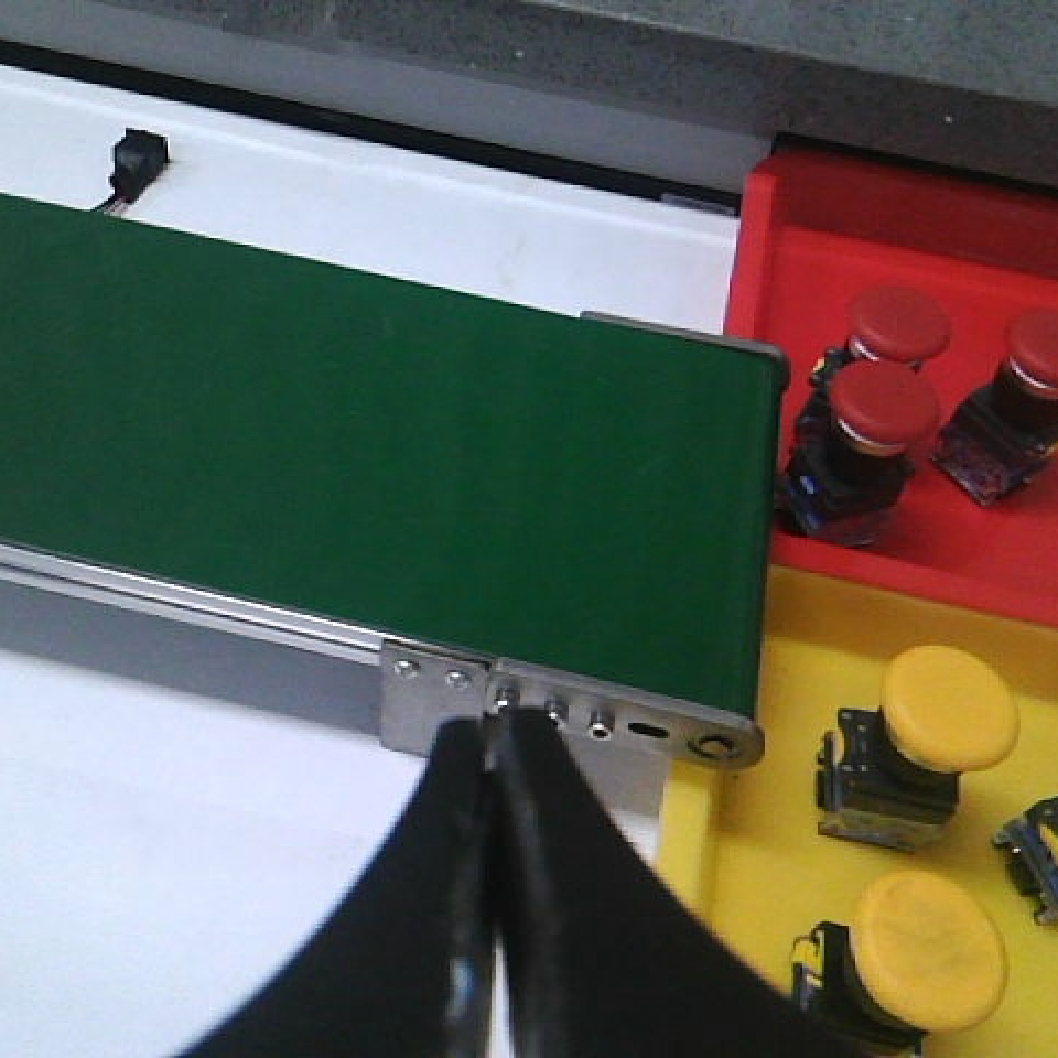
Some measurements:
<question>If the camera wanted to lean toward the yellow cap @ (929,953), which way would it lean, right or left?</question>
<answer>right</answer>
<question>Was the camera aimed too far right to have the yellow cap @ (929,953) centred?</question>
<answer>no</answer>
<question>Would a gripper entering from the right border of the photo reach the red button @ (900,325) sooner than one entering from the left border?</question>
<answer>yes</answer>
